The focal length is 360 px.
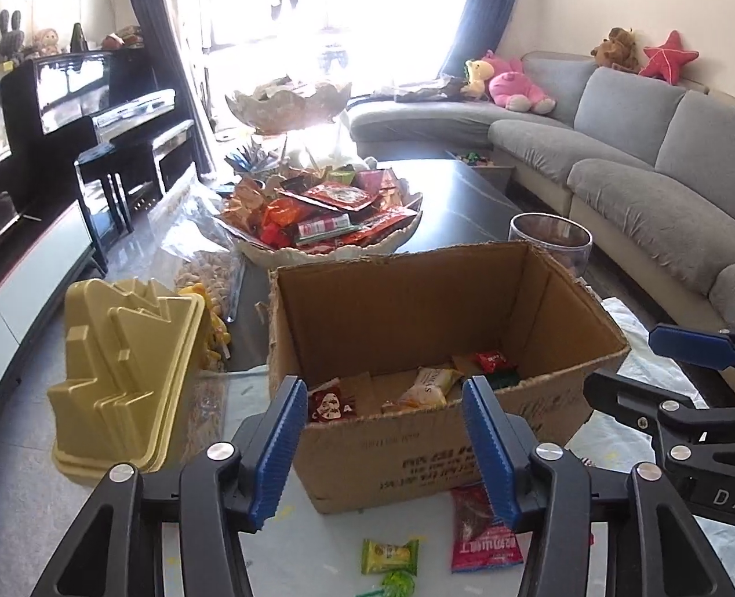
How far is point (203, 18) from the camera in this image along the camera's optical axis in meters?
2.685

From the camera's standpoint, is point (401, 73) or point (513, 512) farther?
point (401, 73)

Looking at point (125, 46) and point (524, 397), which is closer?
point (524, 397)

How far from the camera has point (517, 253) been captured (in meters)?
0.302

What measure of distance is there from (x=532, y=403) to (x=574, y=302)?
0.109 metres

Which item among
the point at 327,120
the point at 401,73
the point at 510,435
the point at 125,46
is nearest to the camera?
the point at 510,435

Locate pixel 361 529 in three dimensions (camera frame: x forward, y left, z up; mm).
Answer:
(247, 7, -188)

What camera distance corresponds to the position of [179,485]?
0.068 m

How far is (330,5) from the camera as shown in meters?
2.897

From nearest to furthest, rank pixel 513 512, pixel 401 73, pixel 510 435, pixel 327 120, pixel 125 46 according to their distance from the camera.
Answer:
pixel 513 512, pixel 510 435, pixel 327 120, pixel 125 46, pixel 401 73

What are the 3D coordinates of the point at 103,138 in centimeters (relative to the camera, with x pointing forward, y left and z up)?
(106.8, 110.9, 65.5)

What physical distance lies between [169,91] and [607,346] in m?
2.523

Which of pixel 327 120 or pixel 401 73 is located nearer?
pixel 327 120

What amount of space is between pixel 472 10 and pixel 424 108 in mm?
1205

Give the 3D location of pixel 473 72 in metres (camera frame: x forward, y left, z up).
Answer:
(2.021, -0.713, 1.561)

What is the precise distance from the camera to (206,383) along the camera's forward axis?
312 millimetres

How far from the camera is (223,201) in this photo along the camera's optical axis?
496mm

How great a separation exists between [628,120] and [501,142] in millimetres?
710

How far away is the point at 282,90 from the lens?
1.274 ft

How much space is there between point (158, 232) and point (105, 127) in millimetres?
1273

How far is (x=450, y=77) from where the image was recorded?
192.1 centimetres

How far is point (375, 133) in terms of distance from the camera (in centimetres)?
168.8

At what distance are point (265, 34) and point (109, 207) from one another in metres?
2.771
